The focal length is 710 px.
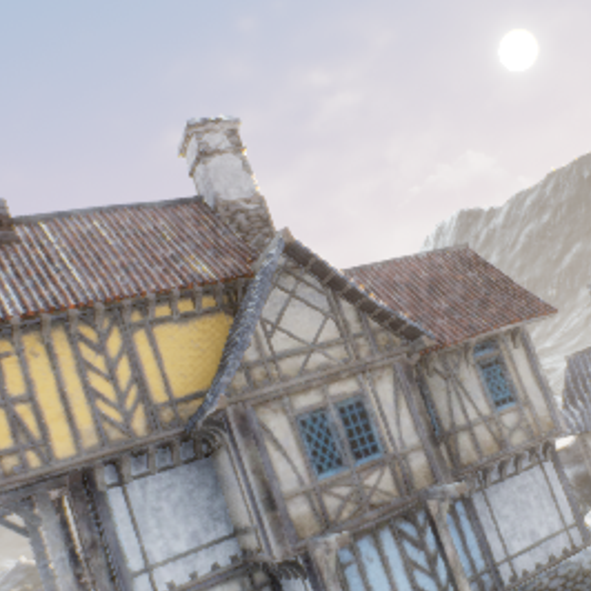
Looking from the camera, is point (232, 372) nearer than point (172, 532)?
Yes

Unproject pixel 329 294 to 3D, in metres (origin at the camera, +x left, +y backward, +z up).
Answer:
(-0.80, -15.32, -0.04)

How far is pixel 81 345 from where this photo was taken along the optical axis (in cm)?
1487

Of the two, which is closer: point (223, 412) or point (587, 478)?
point (223, 412)

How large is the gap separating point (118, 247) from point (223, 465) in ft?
18.4

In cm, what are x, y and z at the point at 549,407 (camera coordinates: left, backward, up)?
(-660, -1752, -295)

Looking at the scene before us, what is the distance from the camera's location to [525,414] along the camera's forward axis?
17.2m

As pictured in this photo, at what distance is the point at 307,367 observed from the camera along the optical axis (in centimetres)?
1456

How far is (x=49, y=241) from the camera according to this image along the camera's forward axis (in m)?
16.9

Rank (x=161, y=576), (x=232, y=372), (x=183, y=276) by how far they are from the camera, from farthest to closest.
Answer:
(x=183, y=276) > (x=161, y=576) > (x=232, y=372)

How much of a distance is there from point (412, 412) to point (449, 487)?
85.7 inches

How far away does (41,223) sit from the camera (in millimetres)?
17535

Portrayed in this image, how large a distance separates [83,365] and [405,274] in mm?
8848

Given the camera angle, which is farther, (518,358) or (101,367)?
(518,358)

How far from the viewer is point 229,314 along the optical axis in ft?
53.8

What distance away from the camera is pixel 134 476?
1485 cm

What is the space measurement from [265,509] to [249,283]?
5.56 m

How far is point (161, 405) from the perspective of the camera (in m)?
15.0

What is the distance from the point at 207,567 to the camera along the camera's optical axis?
14.7m

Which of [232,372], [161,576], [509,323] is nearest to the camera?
[232,372]

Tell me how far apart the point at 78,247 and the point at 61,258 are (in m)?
0.65

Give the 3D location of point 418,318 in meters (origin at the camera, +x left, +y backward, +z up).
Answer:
(-3.16, -17.67, -0.65)

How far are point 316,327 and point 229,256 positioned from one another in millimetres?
3353
